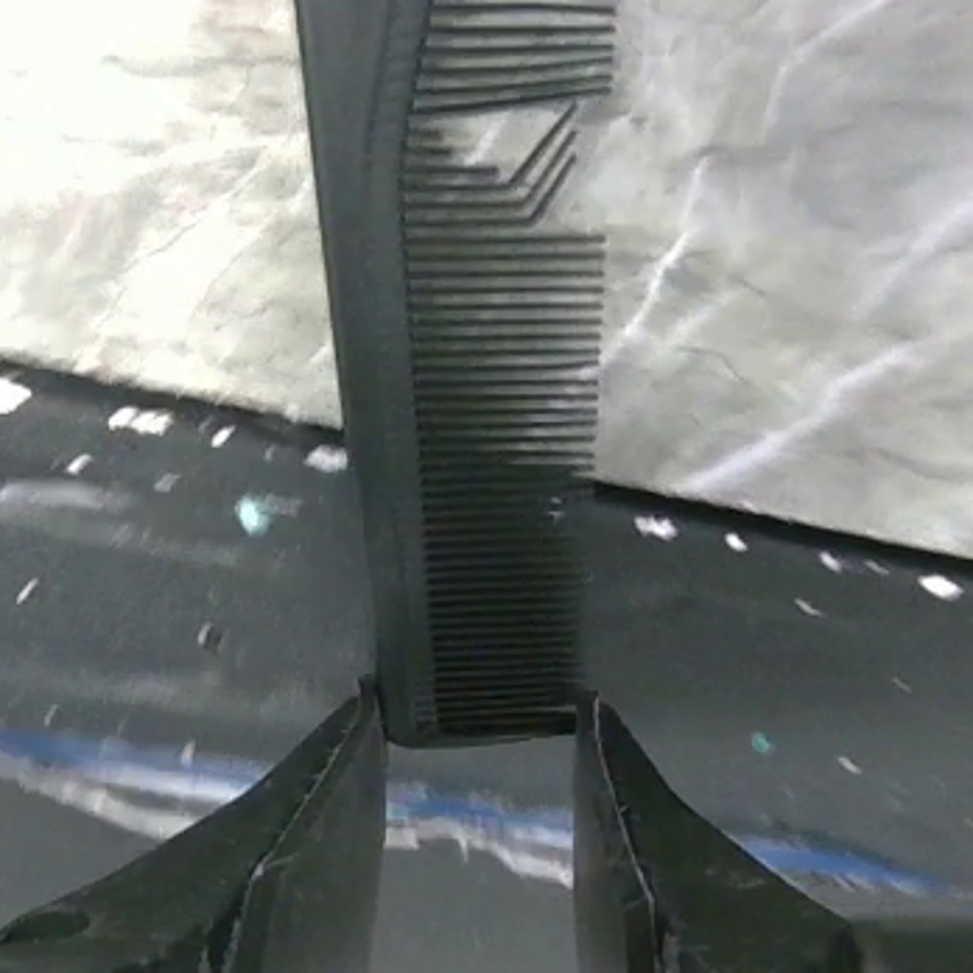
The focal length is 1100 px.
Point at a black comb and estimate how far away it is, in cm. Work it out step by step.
Pixel: (462, 300)
Endpoints: (334, 334), (599, 334)
Span in the image = 599 − 334 = 265 px
Physical span ≈ 2.9 cm
Distance = focal length × physical span ÷ span in the image = 1100 × 2.9 ÷ 265 = 12.0 cm
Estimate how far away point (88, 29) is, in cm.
10.1
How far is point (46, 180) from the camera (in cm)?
11.0
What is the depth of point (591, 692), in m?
0.154
